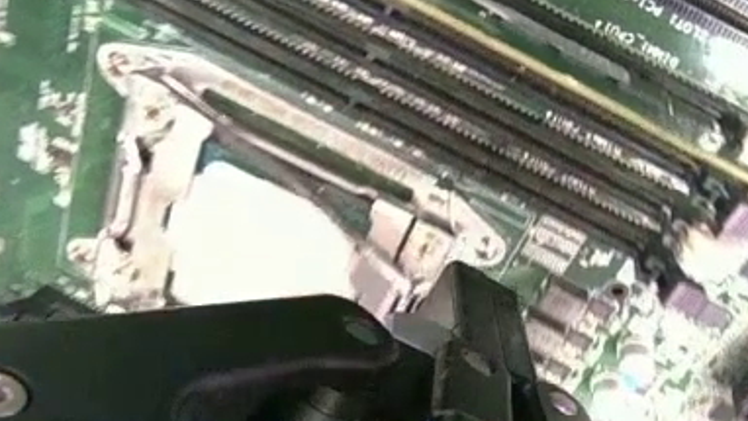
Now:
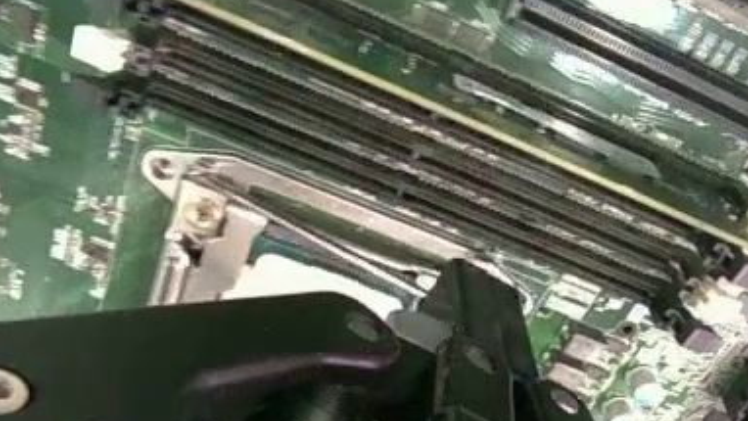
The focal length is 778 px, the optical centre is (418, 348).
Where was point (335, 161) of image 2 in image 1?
[289, 63]
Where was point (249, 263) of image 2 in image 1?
[199, 171]
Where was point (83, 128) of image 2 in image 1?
[43, 16]
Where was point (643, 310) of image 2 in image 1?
[631, 266]
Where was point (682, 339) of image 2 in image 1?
[665, 296]
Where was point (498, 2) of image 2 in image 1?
out of view
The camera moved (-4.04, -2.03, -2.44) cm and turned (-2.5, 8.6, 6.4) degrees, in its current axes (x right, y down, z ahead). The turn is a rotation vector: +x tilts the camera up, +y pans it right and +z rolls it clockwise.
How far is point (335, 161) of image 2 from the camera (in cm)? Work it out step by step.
Same point in image 1: (289, 63)
Lens distortion: small
Corrected for the turn = (289, 63) rotated by (2.5, -8.6, -6.4) degrees = (126, 35)
Shift in x = 126 - 335 = -209 px
Pixels from centre = 126 - 418 = -292 px
Depth = (focal length * move right - pixels from centre * move ahead) / shift = (778 * (-4.04) - (-292) * (-2.44)) / (-209) = (-3143.12 - 712.48) / (-209) = -3855.6 / (-209) = 18.4 cm
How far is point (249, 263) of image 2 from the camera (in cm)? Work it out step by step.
Same point in image 1: (199, 171)
Lens distortion: small
Corrected for the turn = (199, 171) rotated by (2.5, -8.6, -6.4) degrees = (41, 158)
Shift in x = 41 - 249 = -208 px
Pixels from centre = 41 - 418 = -377 px
Depth = (focal length * move right - pixels from centre * move ahead) / shift = (778 * (-4.04) - (-377) * (-2.44)) / (-208) = (-3143.12 - 919.88) / (-208) = -4063 / (-208) = 19.5 cm
